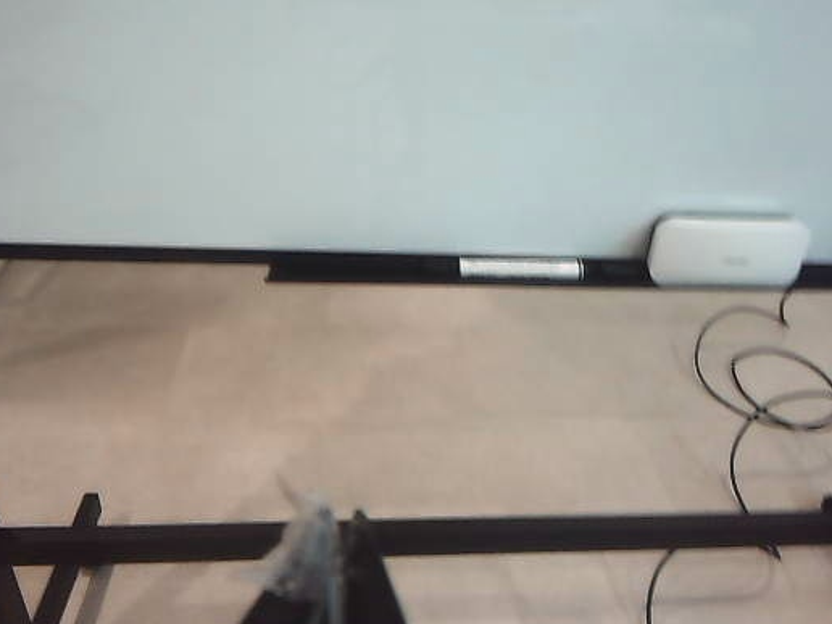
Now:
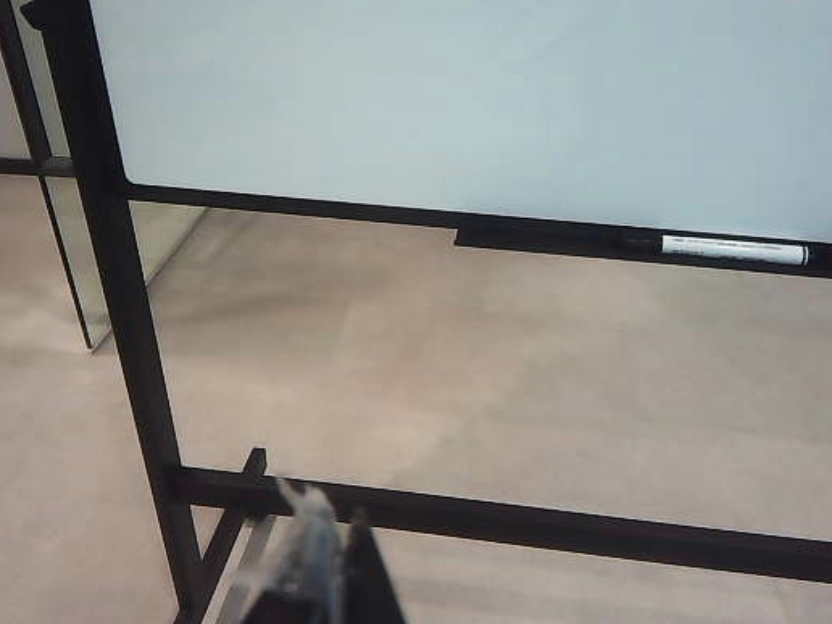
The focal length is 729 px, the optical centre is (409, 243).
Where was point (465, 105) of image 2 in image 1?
[264, 147]
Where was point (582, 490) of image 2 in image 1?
[426, 492]
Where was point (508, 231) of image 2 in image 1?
[318, 264]
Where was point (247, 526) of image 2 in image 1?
[84, 577]
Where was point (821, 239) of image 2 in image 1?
[594, 254]
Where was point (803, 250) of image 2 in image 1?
[579, 265]
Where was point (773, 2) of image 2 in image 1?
[533, 49]
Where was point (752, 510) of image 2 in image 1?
[578, 489]
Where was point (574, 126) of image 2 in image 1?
[371, 163]
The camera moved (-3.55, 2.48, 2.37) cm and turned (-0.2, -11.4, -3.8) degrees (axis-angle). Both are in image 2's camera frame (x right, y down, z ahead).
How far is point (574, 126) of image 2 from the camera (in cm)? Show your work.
In image 1: (371, 163)
Lens distortion: small
Corrected for the turn = (371, 163) rotated by (0.2, 11.4, 3.8) degrees = (522, 162)
Parallax in x = 522 - 574 = -52 px
Pixels from centre = 522 - 409 = 113 px
Depth = (focal length * move right - pixels from centre * move ahead) / parallax = (729 * (-3.55) - 113 * 2.37) / (-52) = (-2587.95 - 267.81) / (-52) = -2855.76 / (-52) = 54.9 cm
